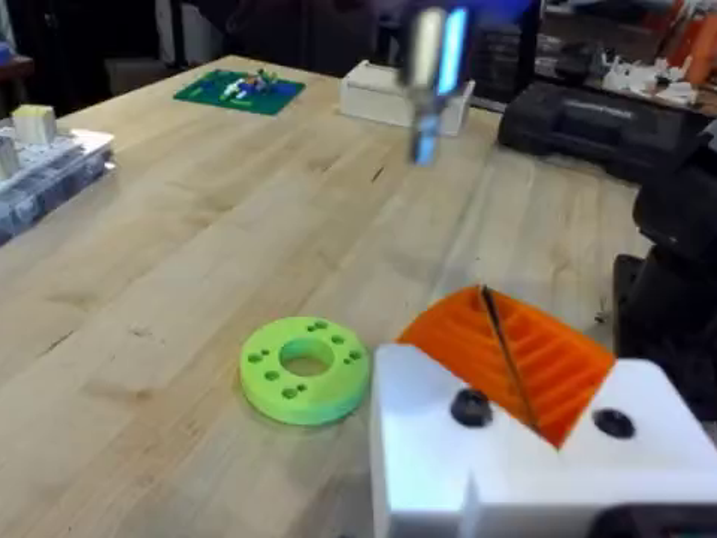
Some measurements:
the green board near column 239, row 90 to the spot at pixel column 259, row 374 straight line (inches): 24.8
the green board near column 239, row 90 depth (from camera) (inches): 34.1
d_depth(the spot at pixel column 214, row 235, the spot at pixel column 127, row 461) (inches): 8.1
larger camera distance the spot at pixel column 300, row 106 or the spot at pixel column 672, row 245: spot at pixel column 300, row 106
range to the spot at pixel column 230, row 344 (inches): 16.0
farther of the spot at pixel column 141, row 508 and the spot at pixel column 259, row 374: spot at pixel column 259, row 374
